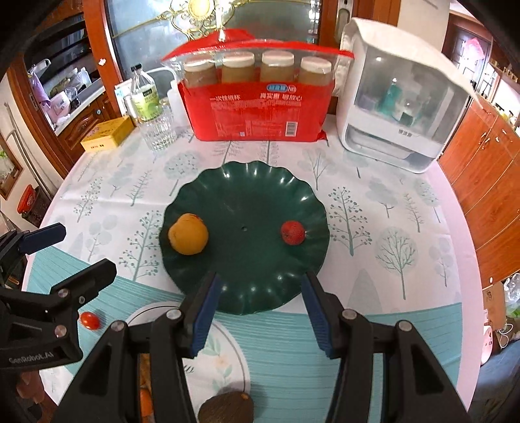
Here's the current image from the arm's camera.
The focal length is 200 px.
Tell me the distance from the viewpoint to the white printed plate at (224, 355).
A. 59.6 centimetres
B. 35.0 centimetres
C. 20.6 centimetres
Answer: C
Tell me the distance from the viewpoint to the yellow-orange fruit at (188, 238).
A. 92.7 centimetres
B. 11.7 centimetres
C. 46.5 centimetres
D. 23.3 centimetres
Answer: D
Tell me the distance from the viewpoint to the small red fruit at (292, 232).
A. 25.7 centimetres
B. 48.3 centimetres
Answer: A
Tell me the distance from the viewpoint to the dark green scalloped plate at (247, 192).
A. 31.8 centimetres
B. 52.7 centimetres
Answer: A
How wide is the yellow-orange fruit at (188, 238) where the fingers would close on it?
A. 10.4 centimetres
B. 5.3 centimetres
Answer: B
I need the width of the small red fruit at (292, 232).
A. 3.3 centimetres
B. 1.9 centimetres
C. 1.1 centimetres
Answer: A
